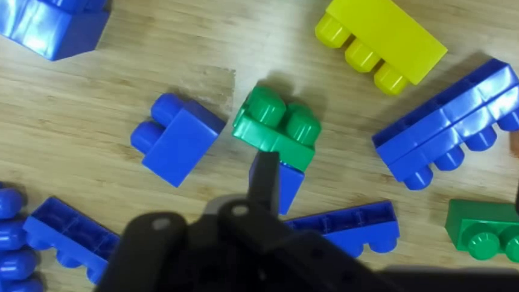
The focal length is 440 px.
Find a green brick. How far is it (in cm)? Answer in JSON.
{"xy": [278, 127], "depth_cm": 34.2}
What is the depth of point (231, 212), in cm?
11.3
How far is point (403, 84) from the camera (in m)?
0.36
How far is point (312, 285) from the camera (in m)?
0.08
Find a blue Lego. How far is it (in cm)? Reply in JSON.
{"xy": [40, 5], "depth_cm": 30.5}
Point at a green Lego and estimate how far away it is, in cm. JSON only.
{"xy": [487, 230], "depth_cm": 37.9}
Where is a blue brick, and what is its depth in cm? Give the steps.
Pixel: (174, 139)
Opposite edges: (150, 168), (198, 103)
Span in pixels = √((198 − 150)² + (168 − 103)²) = 81 px
Physical span ≈ 6.8 cm
Distance from the camera = focal length × physical span / span in pixels = 440 × 6.8 / 81 = 36.9 cm
